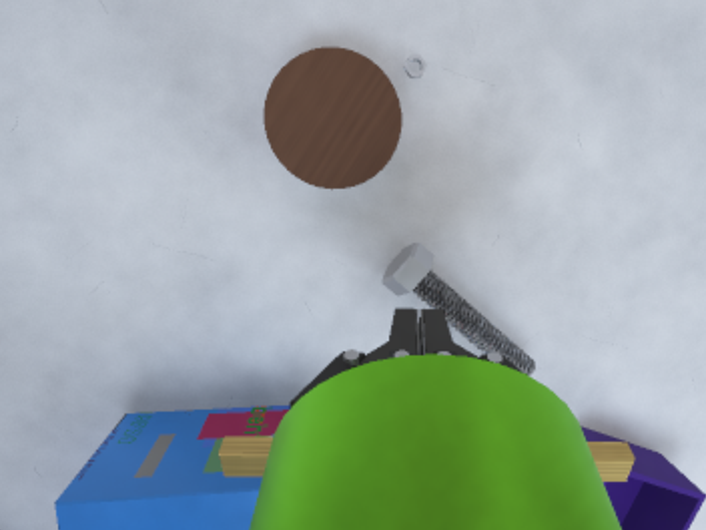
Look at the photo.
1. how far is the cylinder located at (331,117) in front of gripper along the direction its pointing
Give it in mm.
84 mm
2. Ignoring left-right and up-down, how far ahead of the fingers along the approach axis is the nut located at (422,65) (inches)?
4.7 in
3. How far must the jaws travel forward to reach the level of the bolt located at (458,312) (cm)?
6.8 cm
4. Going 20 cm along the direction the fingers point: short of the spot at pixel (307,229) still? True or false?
false
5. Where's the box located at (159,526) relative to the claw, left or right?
left
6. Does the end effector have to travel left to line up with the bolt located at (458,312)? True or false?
false
